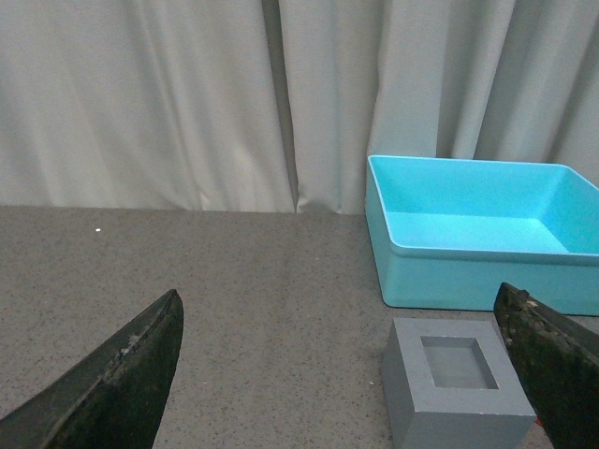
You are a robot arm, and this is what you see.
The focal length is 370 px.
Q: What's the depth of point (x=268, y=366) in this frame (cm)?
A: about 38.9 centimeters
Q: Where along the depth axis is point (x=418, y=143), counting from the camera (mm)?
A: about 585 millimeters
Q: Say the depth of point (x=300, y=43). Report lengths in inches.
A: about 19.0 inches
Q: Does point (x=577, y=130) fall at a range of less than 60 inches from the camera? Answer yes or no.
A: yes
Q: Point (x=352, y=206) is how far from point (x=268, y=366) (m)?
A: about 0.338 meters
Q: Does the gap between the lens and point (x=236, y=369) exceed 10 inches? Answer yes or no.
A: yes
